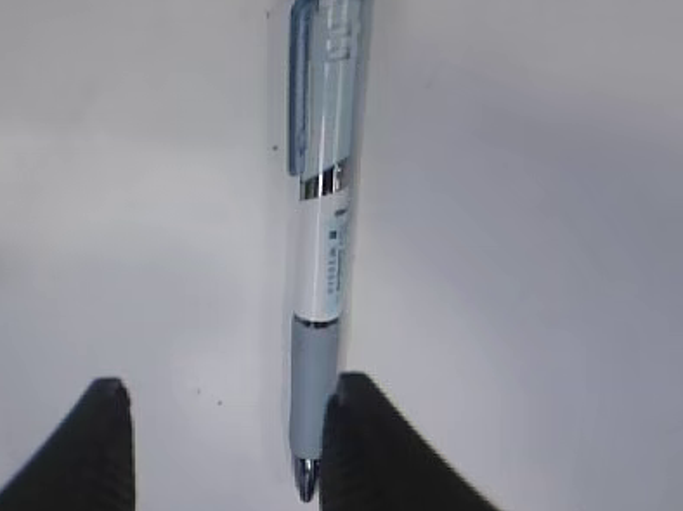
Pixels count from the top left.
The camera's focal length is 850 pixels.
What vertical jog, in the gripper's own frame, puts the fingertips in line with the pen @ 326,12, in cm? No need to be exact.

up: 4 centimetres

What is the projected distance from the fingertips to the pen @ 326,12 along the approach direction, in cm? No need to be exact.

around 9 centimetres

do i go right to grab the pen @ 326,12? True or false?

true

